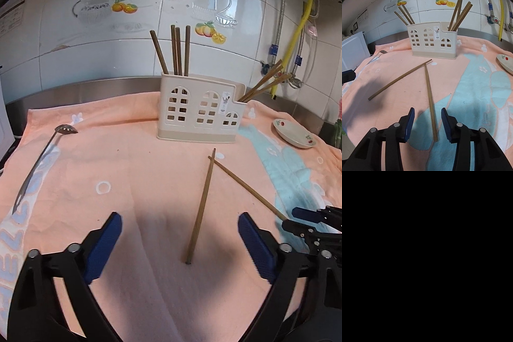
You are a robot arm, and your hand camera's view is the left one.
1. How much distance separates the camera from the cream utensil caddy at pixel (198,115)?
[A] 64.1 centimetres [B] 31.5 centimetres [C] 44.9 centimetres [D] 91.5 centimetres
B
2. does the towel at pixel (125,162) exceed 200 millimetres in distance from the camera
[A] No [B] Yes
B
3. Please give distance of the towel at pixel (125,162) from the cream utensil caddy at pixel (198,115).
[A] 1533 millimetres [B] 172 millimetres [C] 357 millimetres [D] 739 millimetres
B
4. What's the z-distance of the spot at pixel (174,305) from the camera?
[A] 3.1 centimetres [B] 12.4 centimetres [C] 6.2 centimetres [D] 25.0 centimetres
B
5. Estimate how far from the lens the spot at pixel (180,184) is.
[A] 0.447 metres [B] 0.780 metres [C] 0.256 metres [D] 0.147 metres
C
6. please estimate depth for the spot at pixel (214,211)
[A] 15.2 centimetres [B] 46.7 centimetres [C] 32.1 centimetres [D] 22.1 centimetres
D
